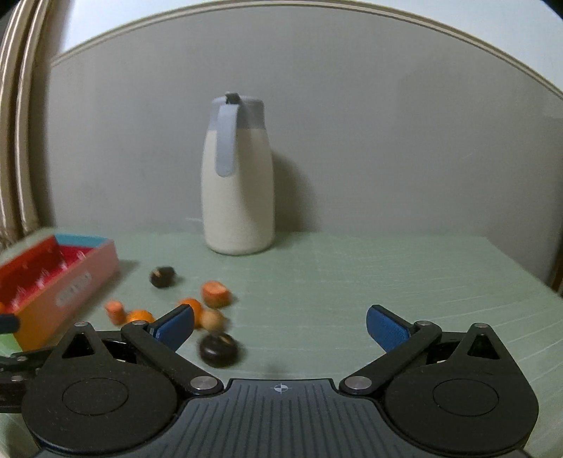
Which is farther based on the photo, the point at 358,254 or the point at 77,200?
the point at 77,200

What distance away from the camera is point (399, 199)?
0.55 metres

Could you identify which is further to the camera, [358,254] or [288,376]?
[358,254]

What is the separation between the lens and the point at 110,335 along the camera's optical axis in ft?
0.26

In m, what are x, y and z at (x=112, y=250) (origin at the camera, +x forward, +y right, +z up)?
(0.360, -0.265, -0.010)

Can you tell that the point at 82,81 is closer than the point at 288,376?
No

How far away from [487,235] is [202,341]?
734 mm

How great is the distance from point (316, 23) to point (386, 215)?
468 millimetres

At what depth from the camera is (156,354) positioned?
6.8 cm

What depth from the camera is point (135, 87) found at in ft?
1.60

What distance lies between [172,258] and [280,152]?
304 millimetres

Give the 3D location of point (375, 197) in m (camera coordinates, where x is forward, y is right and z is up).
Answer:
(0.552, 0.214, 0.104)

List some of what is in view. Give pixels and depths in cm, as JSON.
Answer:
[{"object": "grey wall", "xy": [387, 140], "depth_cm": 50.6}, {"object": "white jug", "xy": [237, 183], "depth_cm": 39.7}, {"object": "green checked tablecloth", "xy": [387, 275], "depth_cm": 38.6}]

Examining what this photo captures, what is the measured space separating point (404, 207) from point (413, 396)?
58.1 centimetres

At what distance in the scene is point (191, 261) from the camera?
42.5 cm

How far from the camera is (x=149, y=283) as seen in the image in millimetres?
355

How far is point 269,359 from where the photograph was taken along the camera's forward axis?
0.23 m

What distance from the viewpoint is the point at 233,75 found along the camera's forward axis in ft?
1.57
